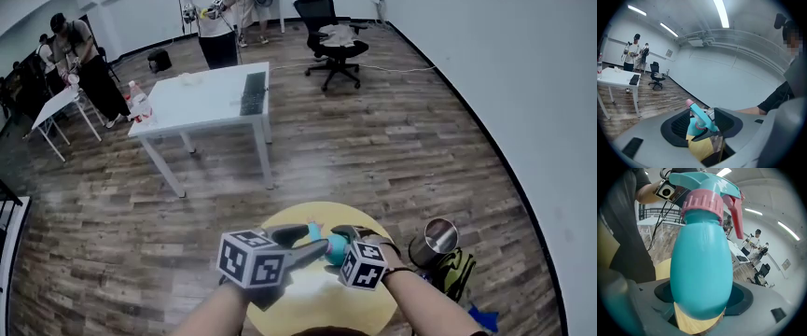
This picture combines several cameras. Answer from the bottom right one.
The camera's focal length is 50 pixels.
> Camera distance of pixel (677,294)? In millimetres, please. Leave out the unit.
76
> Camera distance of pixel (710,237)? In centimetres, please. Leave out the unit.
10.1
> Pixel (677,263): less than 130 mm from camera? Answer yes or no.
Yes
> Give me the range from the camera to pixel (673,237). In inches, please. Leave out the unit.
83.5
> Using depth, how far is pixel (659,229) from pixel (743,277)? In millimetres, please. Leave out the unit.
5089
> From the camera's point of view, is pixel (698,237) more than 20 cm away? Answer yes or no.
No
